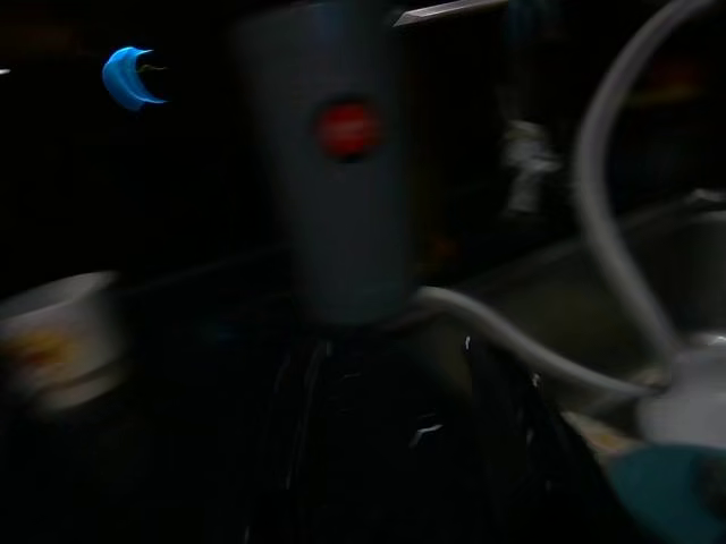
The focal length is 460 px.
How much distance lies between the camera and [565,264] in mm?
520

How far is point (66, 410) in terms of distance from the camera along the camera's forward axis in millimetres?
360

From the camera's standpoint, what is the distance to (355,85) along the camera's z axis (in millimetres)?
342

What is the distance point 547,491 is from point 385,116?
32.4 centimetres

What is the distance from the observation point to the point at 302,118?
0.355 m

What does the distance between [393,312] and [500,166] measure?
0.266 metres

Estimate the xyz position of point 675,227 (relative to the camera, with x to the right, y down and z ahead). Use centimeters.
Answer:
(39.2, -5.7, 58.0)

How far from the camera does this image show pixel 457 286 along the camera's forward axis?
47.8 cm

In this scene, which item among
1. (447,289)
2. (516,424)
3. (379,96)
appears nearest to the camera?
(516,424)

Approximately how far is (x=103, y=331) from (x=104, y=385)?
0.045 m

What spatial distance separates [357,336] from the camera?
1.316 feet

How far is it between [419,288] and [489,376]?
0.354 metres

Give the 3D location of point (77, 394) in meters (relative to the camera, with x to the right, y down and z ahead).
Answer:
(-0.233, 0.099, 0.371)

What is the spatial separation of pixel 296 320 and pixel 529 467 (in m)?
0.386

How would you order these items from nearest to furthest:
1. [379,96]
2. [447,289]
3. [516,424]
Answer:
1. [516,424]
2. [379,96]
3. [447,289]

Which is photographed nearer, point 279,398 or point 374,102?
point 279,398

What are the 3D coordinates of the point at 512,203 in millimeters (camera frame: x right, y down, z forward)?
(183, -87, 579)

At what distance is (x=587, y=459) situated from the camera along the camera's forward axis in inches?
2.90

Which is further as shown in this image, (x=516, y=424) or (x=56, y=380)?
(x=56, y=380)

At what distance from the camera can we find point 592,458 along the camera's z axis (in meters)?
0.075

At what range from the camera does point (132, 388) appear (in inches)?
14.73

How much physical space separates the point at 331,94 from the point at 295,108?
0.031 m

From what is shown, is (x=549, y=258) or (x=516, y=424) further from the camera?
(x=549, y=258)
